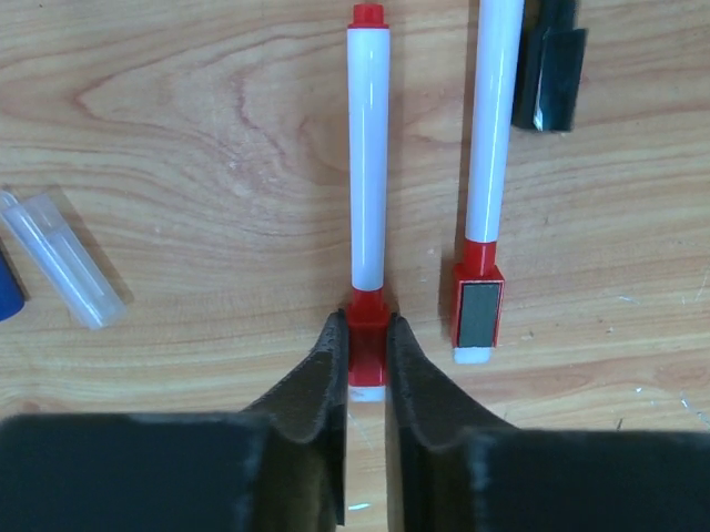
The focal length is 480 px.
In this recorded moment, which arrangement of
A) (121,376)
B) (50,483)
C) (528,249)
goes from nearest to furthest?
(50,483) → (528,249) → (121,376)

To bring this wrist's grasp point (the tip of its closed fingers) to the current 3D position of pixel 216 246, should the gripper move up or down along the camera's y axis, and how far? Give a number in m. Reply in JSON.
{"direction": "up", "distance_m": 0.024}

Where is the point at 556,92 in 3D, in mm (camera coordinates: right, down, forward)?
(47, -41, 110)

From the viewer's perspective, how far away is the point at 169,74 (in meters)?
0.120

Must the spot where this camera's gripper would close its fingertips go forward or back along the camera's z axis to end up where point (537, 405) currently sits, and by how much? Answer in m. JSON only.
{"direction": "forward", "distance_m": 0.019}

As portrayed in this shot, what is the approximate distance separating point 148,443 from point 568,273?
0.136 m

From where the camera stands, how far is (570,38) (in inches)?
4.16

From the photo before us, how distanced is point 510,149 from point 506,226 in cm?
2.2

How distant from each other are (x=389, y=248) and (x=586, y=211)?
0.189 feet

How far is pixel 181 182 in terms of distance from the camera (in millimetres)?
132

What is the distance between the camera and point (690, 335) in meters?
0.154

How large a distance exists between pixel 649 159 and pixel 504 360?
0.247ft

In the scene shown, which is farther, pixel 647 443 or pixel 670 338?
pixel 670 338

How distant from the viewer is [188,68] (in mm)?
119

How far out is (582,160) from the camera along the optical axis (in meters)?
0.128

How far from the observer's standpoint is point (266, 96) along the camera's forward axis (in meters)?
0.122

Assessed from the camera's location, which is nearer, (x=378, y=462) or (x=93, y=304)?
(x=93, y=304)

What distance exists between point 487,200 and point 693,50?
63 millimetres

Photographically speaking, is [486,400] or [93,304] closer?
[93,304]

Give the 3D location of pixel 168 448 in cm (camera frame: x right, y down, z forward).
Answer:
(-1.3, 1.3, 3.3)

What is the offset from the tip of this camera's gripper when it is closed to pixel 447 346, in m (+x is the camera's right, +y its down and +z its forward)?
(0.026, 0.008, 0.007)

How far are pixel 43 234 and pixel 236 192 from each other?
5.2 centimetres

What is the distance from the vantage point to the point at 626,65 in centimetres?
11.8

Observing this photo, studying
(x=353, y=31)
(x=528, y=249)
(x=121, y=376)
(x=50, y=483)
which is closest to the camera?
(x=50, y=483)

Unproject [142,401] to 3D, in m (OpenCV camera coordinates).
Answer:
(-0.073, 0.047, 0.167)

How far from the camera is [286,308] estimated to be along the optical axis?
15.0 cm

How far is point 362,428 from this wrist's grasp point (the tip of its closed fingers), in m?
0.046
